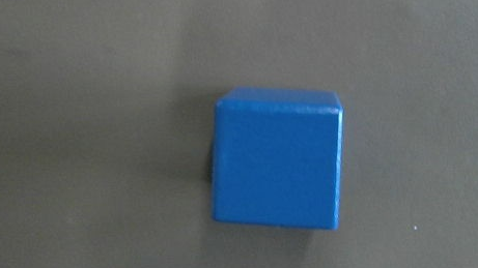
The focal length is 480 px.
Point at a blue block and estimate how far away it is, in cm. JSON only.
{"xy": [277, 136], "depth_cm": 18.5}
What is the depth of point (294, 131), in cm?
18.4
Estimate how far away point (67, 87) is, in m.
0.246
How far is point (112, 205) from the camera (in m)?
0.249
